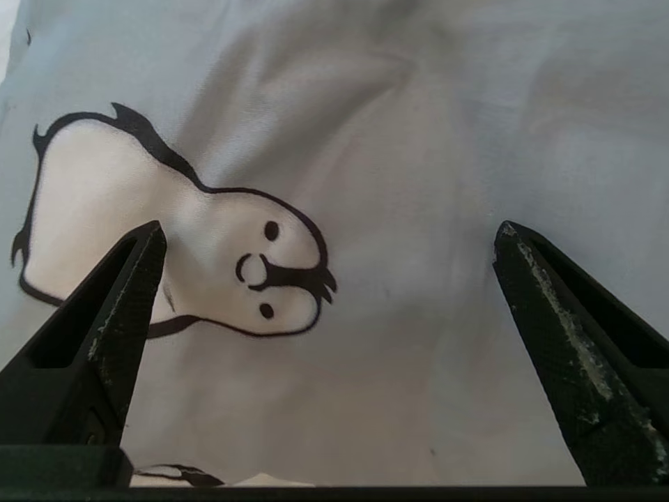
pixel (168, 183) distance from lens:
121 mm.
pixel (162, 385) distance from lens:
134 mm.
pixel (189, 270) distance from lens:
123 mm.
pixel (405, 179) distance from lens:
123 mm.
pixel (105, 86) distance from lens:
133 mm.
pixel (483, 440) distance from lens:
139 mm.
